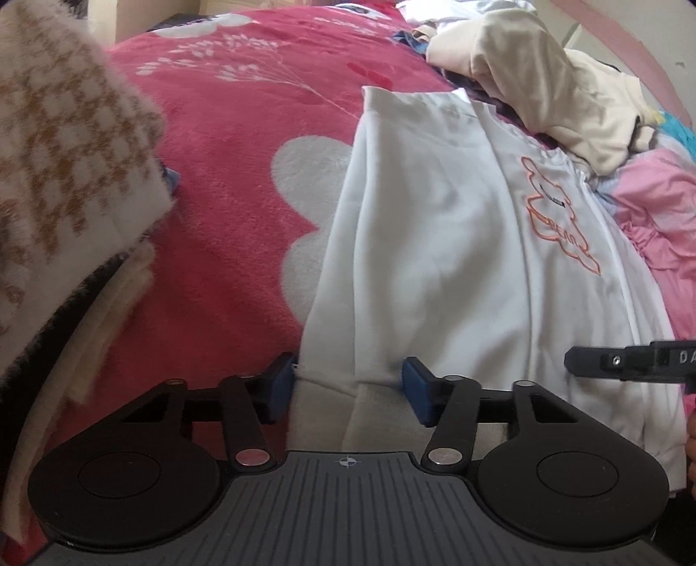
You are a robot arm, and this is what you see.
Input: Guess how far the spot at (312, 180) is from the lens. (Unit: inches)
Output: The camera is separated from the spot at (312, 180) by 8.7 inches.
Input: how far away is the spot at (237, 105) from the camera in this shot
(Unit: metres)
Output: In camera coordinates, the spot at (237, 105) has a depth of 0.242 metres.
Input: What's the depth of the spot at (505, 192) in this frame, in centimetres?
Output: The estimated depth of the spot at (505, 192) from the camera is 29.4 centimetres.
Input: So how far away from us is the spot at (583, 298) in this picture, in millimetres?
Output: The camera sees the spot at (583, 298) at a depth of 266 millimetres.
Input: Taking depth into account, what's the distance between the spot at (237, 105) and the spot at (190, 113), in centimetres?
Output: The spot at (237, 105) and the spot at (190, 113) are 4.3 centimetres apart.
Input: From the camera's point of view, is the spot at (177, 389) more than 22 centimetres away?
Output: No
